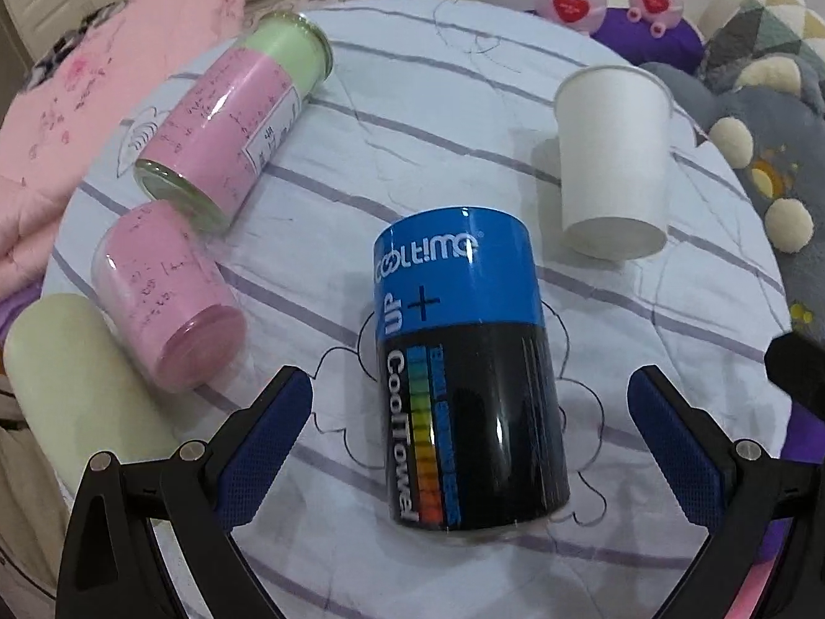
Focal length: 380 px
Operator: In a horizontally mirrored copy of this shot, the pink cup seen at column 167, row 297 sits on which side of the blue-and-black CoolTowel can seen at column 467, row 378, left or right? Return JSON.
Robot: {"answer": "right"}
Operator: Would sliding the blue-and-black CoolTowel can seen at column 467, row 378 a little leftward in the image bring it nearer to the pink cup seen at column 167, row 297? Return JSON.
Robot: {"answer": "yes"}
Operator: Which half of the photo would a careless crop have to discard to lose the white paper cup seen at column 611, row 110, right or left? Return JSON.
Robot: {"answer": "right"}
Operator: Would a gripper entering from the left border of the photo reach the white paper cup seen at column 611, row 110 sooner than one entering from the right border? Return JSON.
Robot: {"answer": "no"}
Operator: Rebuilding this photo as paper cutout layers, should the white paper cup seen at column 611, row 110 be placed in front of the blue-and-black CoolTowel can seen at column 467, row 378? Return JSON.
Robot: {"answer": "no"}
